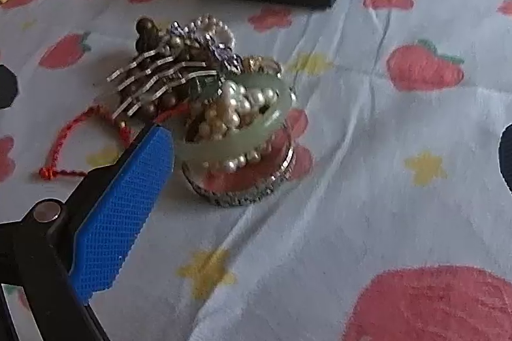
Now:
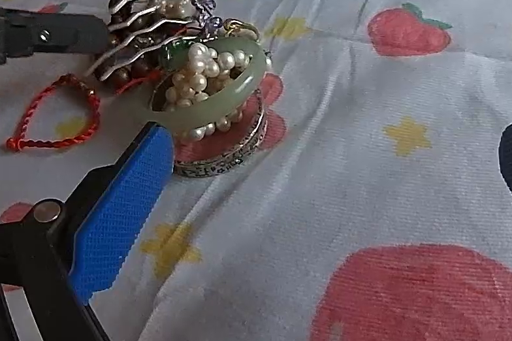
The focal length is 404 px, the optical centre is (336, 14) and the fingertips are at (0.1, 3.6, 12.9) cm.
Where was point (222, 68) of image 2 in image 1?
[253, 106]
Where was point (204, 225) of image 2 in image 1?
[240, 251]
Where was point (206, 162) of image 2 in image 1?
[240, 193]
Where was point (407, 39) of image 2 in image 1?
[423, 74]
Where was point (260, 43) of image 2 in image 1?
[284, 78]
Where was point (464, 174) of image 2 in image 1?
[477, 203]
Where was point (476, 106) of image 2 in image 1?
[487, 137]
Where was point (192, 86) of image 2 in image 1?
[224, 122]
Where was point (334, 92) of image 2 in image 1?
[357, 126]
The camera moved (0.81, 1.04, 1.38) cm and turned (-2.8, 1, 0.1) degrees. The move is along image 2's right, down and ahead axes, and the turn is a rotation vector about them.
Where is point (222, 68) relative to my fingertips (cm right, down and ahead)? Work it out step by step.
Match in image 1: (253, 106)
Lens distortion: small
Without the rotation = (253, 106) rotated by (2.8, -1, -0.1) degrees = (247, 86)
Disparity in x = 247 - 222 = 25 px
Pixels from centre = 247 - 336 = -89 px
Depth = (focal length × move right - pixels from centre × move ahead) / disparity = (404 × 0.81 - (-89) × 1.38) / 25 = (327.24 - (-122.82)) / 25 = 450.06 / 25 = 18.0 cm
Right of the camera ≈ -5.3 cm
Down from the camera ≈ 2.5 cm
From the fingertips = (right, down, depth) - fingertips = (-5.3, 2.5, 18.0) - (0.1, 3.6, 12.9) = (-5.4, -1.1, 5.1) cm
Between the fingers? no
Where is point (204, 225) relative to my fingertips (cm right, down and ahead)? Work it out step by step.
Match in image 1: (240, 251)
Lens distortion: too large to triangulate
Depth ≈ 13.6 cm
Right of the camera ≈ -5.2 cm
Down from the camera ≈ 8.2 cm
From the fingertips = (right, down, depth) - fingertips = (-5.2, 8.2, 13.6) - (0.1, 3.6, 12.9) = (-5.3, 4.6, 0.7) cm
Between the fingers? no
